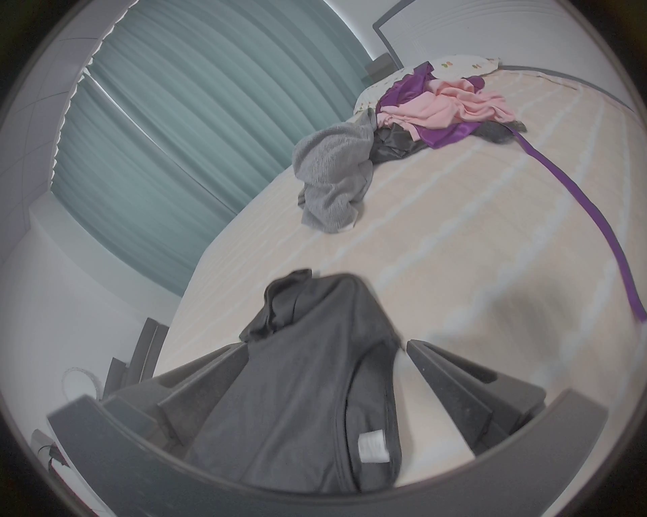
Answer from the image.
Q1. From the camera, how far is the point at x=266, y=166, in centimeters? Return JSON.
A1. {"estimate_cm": 128.6}

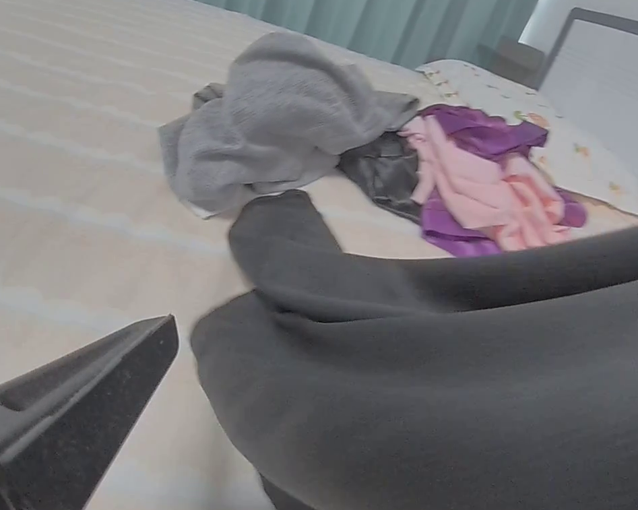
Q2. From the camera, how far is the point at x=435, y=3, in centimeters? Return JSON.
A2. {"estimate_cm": 114.0}

